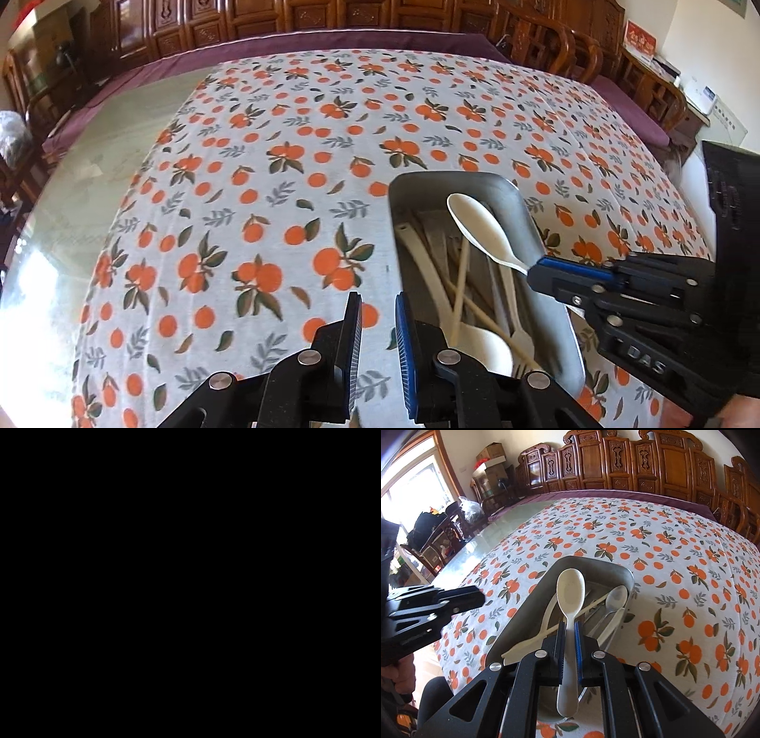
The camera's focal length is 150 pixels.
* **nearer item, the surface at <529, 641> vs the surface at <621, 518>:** surface at <529, 641>
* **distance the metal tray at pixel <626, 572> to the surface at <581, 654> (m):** 0.138
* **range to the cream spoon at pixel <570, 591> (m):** 0.154
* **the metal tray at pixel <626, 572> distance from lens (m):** 0.183
